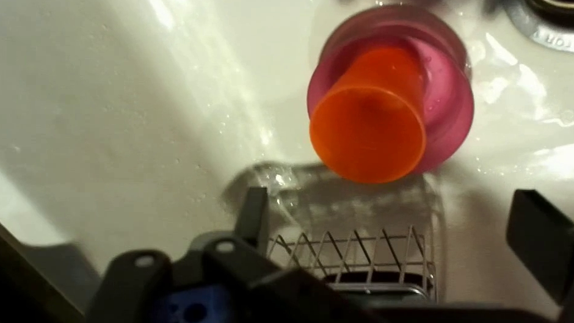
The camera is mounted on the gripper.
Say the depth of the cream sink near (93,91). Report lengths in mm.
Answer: 344 millimeters
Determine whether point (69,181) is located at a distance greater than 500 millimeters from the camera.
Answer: no
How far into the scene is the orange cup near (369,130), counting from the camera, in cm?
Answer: 29.7 centimeters
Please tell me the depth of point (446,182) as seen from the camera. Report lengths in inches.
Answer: 15.3 inches
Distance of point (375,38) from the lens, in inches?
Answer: 12.2 inches
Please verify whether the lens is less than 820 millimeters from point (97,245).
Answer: yes
